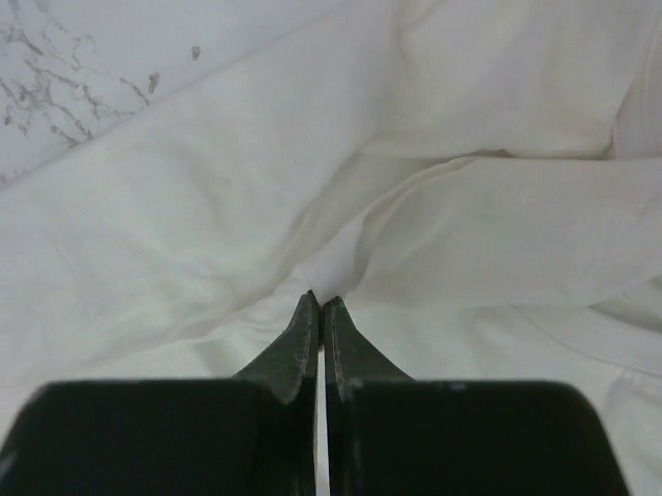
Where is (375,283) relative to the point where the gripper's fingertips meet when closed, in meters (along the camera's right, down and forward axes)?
(0.023, -0.005, 0.036)

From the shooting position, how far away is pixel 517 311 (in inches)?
6.94

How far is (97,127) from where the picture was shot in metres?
0.206

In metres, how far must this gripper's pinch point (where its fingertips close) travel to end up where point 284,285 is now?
0.050

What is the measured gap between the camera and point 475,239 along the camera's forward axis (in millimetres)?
171

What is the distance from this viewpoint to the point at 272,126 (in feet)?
0.611

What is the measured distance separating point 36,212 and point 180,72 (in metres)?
0.115

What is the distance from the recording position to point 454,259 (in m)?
0.175

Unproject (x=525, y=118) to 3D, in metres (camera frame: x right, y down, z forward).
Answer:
(0.080, -0.053, 0.163)

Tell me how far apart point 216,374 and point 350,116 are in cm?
14.4

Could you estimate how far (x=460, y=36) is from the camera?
15.9cm

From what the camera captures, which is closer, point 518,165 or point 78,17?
point 518,165

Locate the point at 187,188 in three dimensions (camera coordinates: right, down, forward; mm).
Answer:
(-71, -30, 203)

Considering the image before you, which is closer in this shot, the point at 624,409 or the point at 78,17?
the point at 624,409

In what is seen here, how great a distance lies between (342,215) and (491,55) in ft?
0.293

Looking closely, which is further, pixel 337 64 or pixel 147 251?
pixel 147 251

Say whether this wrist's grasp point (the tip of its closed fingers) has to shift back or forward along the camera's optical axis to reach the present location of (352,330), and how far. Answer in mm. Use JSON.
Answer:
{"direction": "back", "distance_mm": 41}

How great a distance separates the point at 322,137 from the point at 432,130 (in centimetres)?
4.8

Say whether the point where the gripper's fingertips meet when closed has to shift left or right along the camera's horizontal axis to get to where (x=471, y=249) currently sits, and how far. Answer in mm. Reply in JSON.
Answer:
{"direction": "right", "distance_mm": 62}

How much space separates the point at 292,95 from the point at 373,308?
0.104m

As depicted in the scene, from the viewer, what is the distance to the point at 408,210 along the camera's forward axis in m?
0.178

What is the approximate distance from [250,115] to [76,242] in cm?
12.0

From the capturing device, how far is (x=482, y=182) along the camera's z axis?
0.551ft

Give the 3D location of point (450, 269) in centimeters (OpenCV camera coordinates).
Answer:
(5.3, 0.9, 17.6)

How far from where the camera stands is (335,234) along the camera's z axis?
7.46 inches
